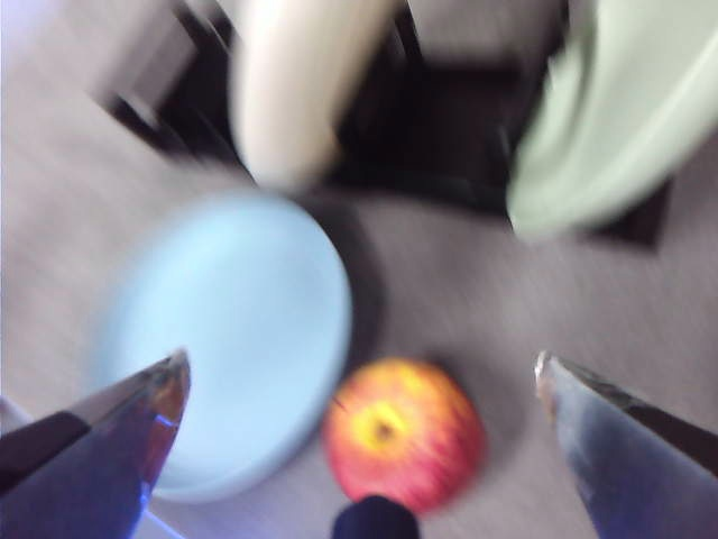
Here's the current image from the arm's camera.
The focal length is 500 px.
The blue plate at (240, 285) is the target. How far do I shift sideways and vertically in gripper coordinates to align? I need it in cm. You'd move 8.9 cm left and 6.9 cm down.
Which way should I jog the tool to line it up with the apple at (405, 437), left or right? right
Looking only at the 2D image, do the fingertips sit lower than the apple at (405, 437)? No.
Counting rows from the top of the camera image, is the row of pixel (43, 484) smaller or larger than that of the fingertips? The row number is larger for pixel (43, 484).
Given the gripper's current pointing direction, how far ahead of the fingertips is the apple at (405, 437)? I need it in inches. 2.6 in in the pointing direction.
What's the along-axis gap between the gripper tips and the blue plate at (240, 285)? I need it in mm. Looks like 214 mm.
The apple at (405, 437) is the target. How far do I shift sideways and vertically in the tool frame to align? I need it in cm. It's 1.7 cm right and 7.8 cm down.
